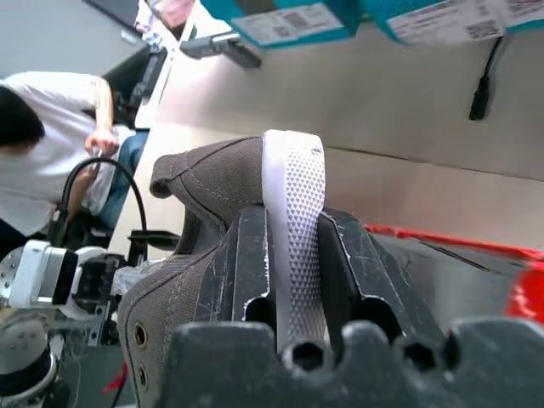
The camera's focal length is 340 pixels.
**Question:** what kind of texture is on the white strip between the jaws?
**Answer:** It has a fine grid of small raised bumps.

**Question:** How long would a straight line from point <71, 141> to the white shirt at pixel <51, 162> be?
**Answer:** That's roughly 9.4 centimeters.

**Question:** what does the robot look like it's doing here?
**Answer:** gripping a shoe

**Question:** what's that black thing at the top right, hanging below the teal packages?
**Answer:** It's a black cable with a connector on its end.

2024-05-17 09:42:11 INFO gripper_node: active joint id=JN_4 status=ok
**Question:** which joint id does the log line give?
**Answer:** The log line gives joint id JN_4.

